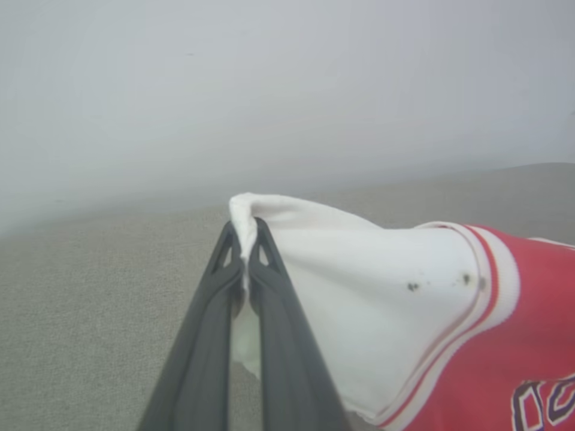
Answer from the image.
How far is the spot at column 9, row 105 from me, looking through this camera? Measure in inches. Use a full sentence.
Seen from the camera, the spot at column 9, row 105 lies at a depth of 14.2 inches.
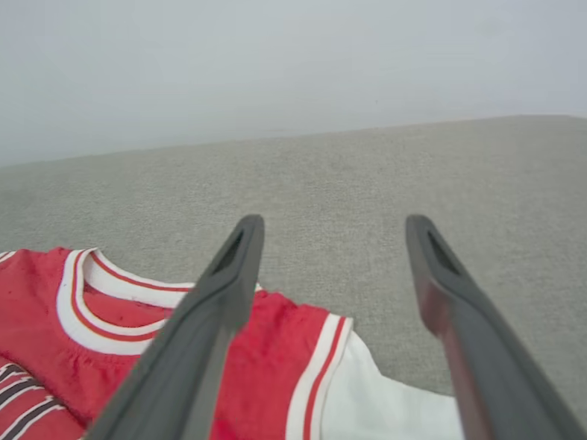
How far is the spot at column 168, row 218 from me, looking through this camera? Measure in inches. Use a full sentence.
Seen from the camera, the spot at column 168, row 218 lies at a depth of 13.3 inches.
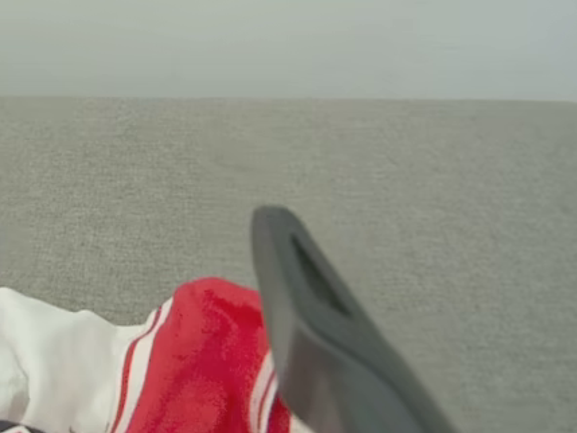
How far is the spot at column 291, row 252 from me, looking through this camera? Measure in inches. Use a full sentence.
Seen from the camera, the spot at column 291, row 252 lies at a depth of 3.8 inches.
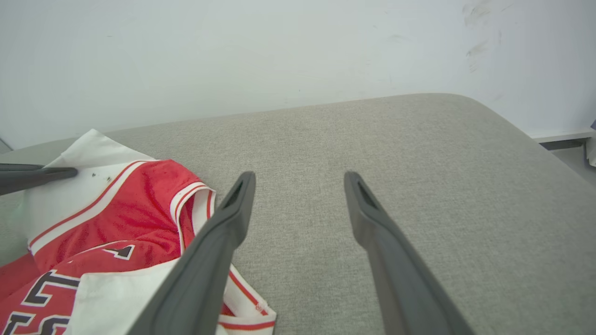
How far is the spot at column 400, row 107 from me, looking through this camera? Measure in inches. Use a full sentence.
Seen from the camera, the spot at column 400, row 107 lies at a depth of 15.5 inches.
